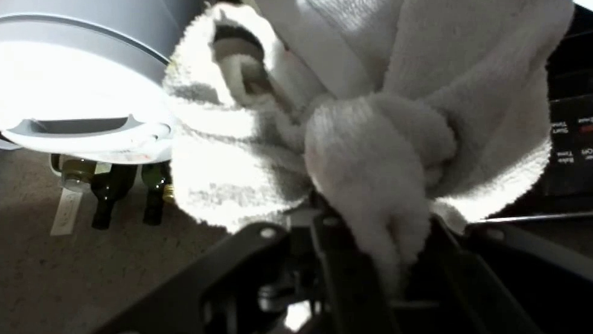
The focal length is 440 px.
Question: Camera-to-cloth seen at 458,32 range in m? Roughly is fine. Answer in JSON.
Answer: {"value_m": 0.14}

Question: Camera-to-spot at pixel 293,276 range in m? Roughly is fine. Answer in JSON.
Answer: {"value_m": 0.12}

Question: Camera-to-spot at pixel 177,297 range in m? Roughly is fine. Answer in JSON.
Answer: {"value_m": 0.10}

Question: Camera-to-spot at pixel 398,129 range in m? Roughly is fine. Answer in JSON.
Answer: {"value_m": 0.13}

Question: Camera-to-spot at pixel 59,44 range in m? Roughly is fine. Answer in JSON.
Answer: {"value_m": 0.39}

